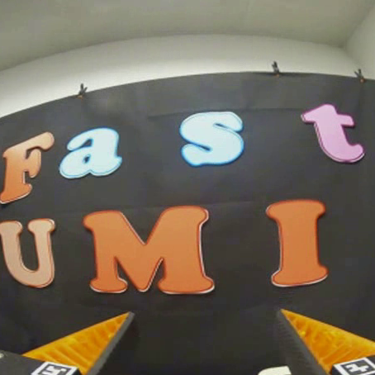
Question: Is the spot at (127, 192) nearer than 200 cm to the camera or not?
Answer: yep

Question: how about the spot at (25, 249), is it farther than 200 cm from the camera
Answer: nope

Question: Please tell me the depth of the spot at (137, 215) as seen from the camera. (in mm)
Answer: 852 mm

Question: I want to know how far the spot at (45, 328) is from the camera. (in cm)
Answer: 75.2 cm

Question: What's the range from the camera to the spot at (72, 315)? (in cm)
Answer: 76.5 cm

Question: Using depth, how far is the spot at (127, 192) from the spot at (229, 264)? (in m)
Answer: 0.422 m

